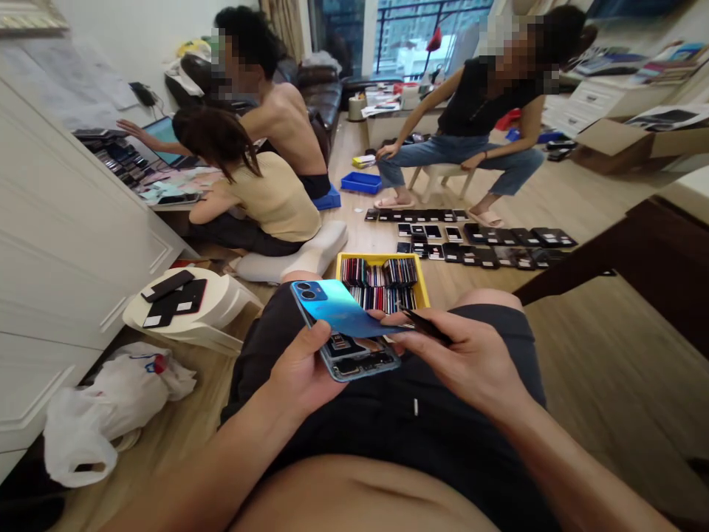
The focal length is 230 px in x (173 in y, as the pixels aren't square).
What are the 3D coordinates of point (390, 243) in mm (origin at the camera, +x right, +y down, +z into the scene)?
(193, -162, 1319)

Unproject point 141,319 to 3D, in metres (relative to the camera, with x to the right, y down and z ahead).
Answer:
(-0.615, 0.205, 0.581)

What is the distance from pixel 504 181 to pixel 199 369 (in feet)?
5.880

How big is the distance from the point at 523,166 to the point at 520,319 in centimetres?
117.7

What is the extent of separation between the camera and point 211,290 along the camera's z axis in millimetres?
664

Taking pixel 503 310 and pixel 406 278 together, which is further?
pixel 406 278

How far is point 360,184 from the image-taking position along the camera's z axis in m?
1.617

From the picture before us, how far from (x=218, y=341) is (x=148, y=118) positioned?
1.584 meters

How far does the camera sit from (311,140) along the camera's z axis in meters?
1.149

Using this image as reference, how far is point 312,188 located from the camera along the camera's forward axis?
1.310 meters

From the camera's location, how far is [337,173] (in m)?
1.837

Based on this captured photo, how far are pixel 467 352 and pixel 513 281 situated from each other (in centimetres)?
116.7

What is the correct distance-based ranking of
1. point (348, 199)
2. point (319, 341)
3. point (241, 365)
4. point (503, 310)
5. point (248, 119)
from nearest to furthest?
point (319, 341) → point (241, 365) → point (503, 310) → point (248, 119) → point (348, 199)

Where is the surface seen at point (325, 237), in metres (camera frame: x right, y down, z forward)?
(-0.134, -0.167, 1.017)

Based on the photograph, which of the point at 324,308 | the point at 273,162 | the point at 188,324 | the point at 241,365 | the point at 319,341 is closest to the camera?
the point at 319,341

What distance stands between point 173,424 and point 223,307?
0.577m

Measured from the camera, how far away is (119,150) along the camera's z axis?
846 mm

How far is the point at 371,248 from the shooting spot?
1.304 metres

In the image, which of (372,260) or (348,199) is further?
(348,199)

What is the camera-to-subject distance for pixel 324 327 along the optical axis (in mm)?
204

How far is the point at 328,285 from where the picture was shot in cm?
31.5

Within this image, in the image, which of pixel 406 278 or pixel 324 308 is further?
pixel 406 278

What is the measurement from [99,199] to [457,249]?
1.556 meters
